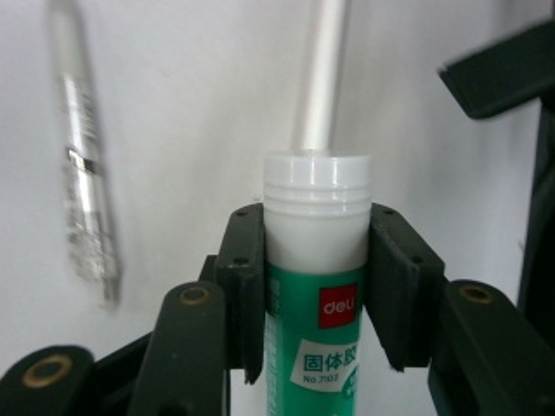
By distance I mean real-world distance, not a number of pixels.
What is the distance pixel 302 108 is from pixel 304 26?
0.144 feet

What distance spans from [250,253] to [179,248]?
0.090 m

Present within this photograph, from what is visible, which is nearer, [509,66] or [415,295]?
[415,295]

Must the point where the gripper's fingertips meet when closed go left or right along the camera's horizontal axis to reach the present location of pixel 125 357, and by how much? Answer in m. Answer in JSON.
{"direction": "left", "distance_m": 0.037}

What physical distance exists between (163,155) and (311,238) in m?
0.106

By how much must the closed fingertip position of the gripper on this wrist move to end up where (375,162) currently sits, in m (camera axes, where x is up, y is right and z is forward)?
(0.029, 0.036, 0.064)

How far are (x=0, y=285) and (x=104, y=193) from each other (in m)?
0.053

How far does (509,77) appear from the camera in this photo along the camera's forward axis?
0.400ft

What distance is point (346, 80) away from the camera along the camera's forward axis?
18.4cm

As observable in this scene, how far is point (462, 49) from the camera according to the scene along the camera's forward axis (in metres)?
0.194

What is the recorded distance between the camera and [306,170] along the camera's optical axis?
0.080 metres

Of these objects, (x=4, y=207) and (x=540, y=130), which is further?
(x=540, y=130)

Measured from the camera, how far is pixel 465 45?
0.640ft

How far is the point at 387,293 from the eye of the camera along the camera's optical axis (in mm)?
81

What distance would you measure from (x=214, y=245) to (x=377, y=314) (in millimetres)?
91

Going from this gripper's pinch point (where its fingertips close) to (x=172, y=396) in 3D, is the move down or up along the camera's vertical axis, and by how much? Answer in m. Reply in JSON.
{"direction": "down", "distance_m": 0.016}

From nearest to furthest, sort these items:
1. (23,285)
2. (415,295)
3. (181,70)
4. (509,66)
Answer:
1. (415,295)
2. (509,66)
3. (23,285)
4. (181,70)

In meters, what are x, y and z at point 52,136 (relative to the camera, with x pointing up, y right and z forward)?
(0.031, -0.097, 0.164)

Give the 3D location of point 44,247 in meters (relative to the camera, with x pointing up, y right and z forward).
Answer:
(-0.016, -0.096, 0.155)

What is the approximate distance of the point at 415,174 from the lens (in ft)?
0.586

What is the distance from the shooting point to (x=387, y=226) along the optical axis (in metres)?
0.090

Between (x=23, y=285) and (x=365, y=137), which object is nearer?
(x=23, y=285)

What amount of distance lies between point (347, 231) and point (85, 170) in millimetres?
125

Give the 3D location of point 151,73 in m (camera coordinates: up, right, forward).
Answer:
(0.062, -0.058, 0.174)

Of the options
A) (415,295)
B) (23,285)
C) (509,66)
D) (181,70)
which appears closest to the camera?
(415,295)

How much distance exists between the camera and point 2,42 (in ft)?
0.554

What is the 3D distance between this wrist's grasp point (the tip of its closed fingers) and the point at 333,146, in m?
0.075
